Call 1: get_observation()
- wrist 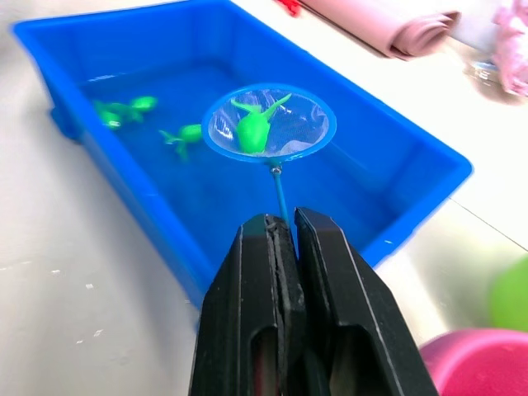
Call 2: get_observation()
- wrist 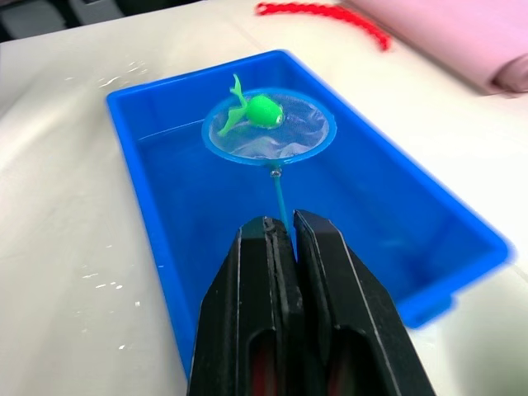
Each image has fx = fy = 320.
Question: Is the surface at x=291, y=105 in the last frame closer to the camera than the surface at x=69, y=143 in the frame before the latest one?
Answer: Yes.

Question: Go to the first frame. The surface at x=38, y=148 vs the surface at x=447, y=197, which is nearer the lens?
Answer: surface at x=447, y=197

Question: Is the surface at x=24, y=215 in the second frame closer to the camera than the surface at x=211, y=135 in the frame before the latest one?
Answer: No.

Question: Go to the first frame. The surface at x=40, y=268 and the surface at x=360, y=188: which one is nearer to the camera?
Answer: surface at x=40, y=268

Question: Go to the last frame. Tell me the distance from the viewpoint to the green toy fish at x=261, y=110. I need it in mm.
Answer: 194

